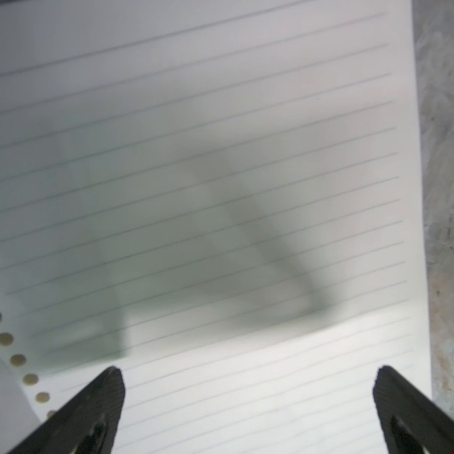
How should the jaws travel relative to themselves to get to the cream notebook at (158, 172)? 1.4 inches left / 2.5 inches up / 1.3 inches forward
